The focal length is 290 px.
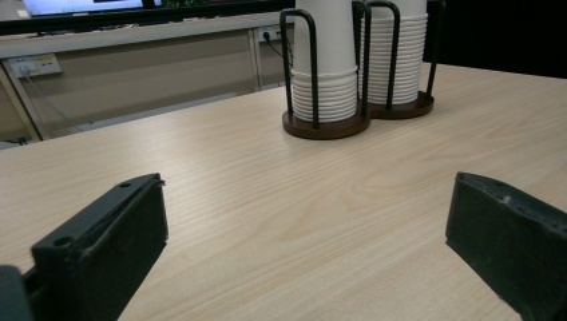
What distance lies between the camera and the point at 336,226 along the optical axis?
0.193 meters

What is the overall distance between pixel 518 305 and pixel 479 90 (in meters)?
0.452

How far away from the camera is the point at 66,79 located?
1290 mm

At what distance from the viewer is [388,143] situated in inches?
11.63

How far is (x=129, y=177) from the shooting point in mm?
276

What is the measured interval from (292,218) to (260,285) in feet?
0.188

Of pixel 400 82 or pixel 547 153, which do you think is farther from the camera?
pixel 400 82

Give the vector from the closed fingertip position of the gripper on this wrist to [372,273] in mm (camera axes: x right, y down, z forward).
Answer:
(39, 54, 45)

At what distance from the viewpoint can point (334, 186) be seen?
236mm

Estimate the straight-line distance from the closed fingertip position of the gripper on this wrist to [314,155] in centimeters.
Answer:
17.3

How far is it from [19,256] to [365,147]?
11.30 inches

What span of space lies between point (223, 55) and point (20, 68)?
87.5 cm

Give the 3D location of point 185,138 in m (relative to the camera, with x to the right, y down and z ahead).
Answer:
(-0.119, -0.028, 0.350)

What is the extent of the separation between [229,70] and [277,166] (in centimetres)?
147.1

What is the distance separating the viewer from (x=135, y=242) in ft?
0.234

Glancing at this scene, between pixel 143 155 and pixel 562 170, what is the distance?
385 mm

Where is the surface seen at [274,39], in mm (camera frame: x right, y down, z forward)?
(-51, -692, 1645)

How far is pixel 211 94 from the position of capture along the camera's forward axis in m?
1.631

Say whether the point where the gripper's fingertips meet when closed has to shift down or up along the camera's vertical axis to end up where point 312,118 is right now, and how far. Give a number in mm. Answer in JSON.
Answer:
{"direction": "up", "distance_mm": 56}

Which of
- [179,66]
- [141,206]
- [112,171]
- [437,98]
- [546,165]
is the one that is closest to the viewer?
[141,206]

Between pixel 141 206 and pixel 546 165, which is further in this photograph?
pixel 546 165

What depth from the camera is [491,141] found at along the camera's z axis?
0.925 feet

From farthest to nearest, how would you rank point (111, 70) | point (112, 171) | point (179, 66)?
point (179, 66) > point (111, 70) > point (112, 171)

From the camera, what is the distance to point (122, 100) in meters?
1.433

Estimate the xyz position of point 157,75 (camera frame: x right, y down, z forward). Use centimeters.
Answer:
(-63.7, -43.1, 145.5)

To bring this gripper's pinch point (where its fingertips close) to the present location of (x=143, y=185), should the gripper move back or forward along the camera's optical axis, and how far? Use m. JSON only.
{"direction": "back", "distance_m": 0.034}

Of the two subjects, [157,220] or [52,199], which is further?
[52,199]
